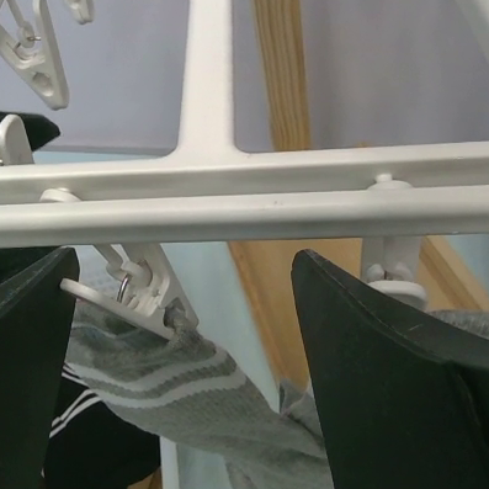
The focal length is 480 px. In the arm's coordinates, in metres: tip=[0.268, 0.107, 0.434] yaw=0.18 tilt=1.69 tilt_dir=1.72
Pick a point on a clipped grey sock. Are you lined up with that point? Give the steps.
Clipped grey sock: pixel (201, 378)
Going straight down, the gripper lands at: (183, 257)
Offset right in the image ≈ -0.005 m, ignoring height (the point only appears right of the landing spot because of the viewpoint)
Offset up in the image ≈ -0.020 m
Image right, in the arm's axes = (cos(yaw), sin(yaw)) = (cos(0.18), sin(0.18)) = (0.984, 0.179)
Image up, in the arm's axes = (-sin(yaw), cos(yaw)) = (-0.179, 0.984)
Move = offset right * image right + offset up * image up = -0.005 * (0.984, 0.179) + (-0.020) * (-0.179, 0.984) = (-0.001, -0.021) m
New position = tip + move = (0.268, 0.107) + (-0.001, -0.021) = (0.267, 0.086) m
Distance to move = sqrt((-0.001)^2 + (-0.021)^2) = 0.021 m
Lined up (within 0.02 m)? 0.021 >= 0.02, so no
